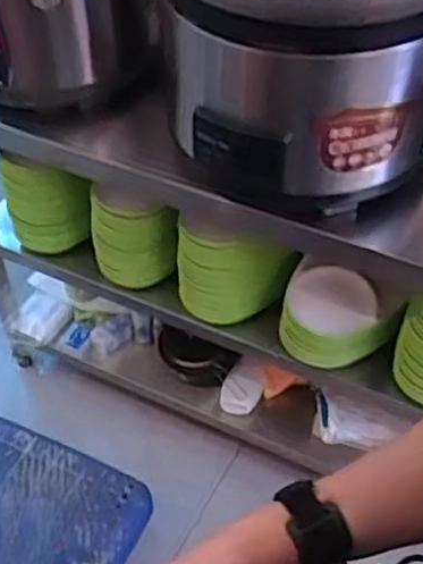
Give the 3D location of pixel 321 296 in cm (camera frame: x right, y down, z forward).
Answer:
(19.0, 3.1, 128.6)

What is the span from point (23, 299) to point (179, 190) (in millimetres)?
794

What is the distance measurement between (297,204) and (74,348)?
0.909m

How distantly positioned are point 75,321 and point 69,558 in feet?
2.123

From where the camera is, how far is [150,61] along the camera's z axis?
1283mm

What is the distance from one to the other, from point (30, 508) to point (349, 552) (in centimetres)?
113.0

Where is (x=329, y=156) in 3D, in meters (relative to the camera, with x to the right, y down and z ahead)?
(0.149, -0.155, 0.978)

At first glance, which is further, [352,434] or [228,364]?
[228,364]

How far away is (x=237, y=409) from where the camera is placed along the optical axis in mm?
1635

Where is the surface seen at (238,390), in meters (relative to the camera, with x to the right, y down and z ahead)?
(0.061, 0.248, 1.627)

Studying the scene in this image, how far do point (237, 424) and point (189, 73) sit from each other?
2.996 feet

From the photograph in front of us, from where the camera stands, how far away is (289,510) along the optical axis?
16.88 inches

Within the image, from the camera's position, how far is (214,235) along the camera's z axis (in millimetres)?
1224

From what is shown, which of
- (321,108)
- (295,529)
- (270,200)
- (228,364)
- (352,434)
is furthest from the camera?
(228,364)

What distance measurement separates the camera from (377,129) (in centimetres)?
95.9

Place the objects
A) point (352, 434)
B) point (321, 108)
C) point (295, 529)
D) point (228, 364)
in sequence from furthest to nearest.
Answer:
point (228, 364)
point (352, 434)
point (321, 108)
point (295, 529)

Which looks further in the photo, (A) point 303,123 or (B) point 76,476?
(B) point 76,476

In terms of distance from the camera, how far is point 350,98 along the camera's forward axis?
3.019 ft

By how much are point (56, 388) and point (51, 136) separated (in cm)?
88.6

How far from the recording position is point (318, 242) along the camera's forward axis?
112.7cm

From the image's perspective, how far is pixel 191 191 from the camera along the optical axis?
1174 millimetres

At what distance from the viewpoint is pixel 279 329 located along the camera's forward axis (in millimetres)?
1314

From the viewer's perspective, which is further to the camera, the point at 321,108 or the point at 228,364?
the point at 228,364
